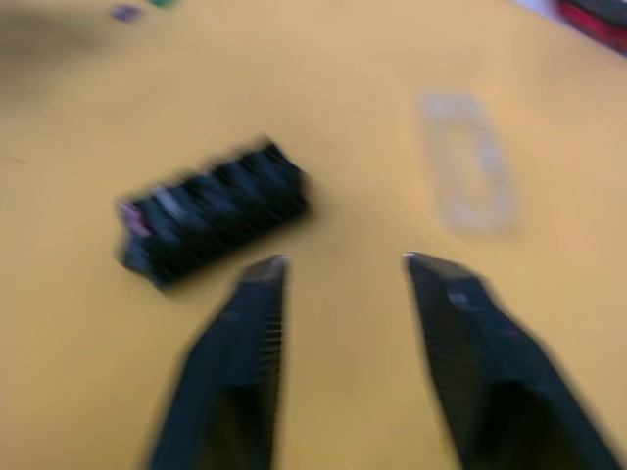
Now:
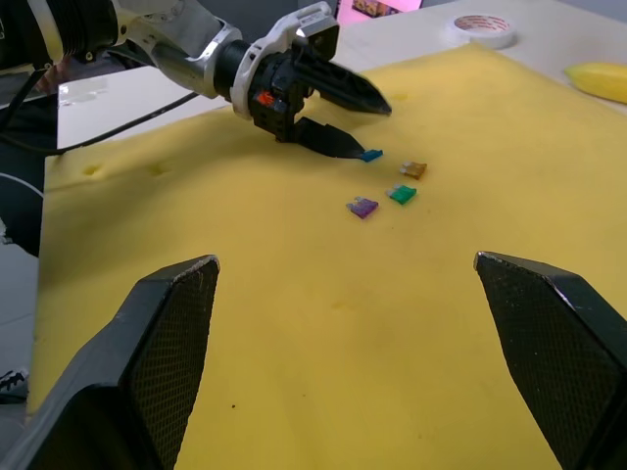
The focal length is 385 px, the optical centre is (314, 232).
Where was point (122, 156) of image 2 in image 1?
out of view
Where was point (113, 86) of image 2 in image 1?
out of view
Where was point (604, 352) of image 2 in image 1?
on the gripper
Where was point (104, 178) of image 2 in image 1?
out of view
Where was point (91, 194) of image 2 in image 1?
out of view
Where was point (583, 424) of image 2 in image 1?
on the gripper
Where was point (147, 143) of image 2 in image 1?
out of view
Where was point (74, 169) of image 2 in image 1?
out of view
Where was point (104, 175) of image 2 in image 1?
out of view
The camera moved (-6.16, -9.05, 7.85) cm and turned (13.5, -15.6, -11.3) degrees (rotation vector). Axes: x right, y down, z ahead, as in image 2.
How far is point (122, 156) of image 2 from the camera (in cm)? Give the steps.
Same point in image 1: out of view, so can't triangulate
Depth ~ 35.1 cm
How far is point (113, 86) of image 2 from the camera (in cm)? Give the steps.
Same point in image 1: out of view, so can't triangulate
Depth ~ 47.2 cm
